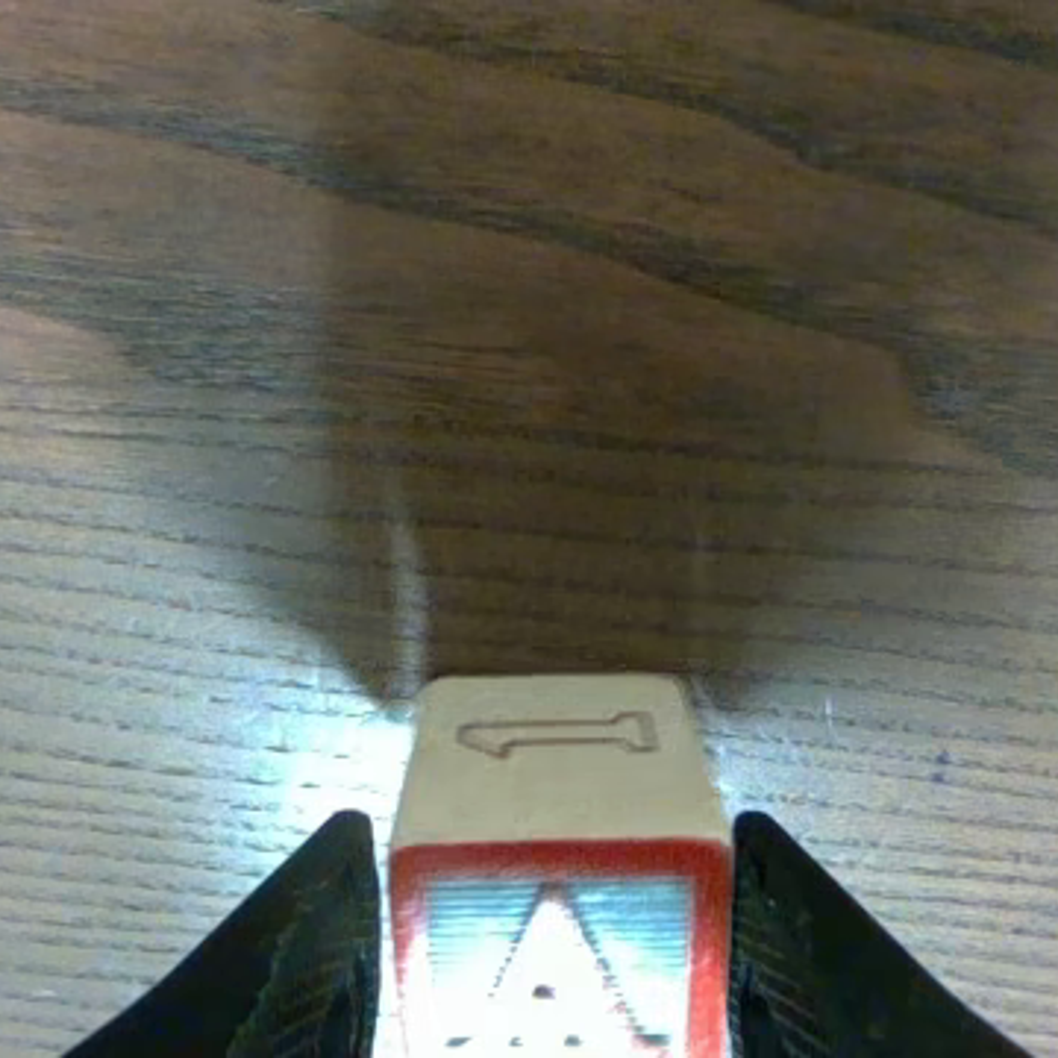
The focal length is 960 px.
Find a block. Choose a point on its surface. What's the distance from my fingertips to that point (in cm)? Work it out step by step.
Where the fingertips would meet: pixel (529, 868), depth ≈ 9.5 cm
Block: pixel (562, 856), depth ≈ 8.1 cm
Forward = object depth − fingertip depth = 8.1 − 9.5 = -1.4 cm
Right of the fingertips ≈ 0.3 cm
Down from the fingertips ≈ -0.6 cm
Total distance = √(forward² + right² + down²) = √((-1.4)² + 0.3² + (-0.6)²) = 1.6 cm
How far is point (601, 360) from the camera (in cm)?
9.7
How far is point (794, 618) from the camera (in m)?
0.106
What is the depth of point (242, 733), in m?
0.111
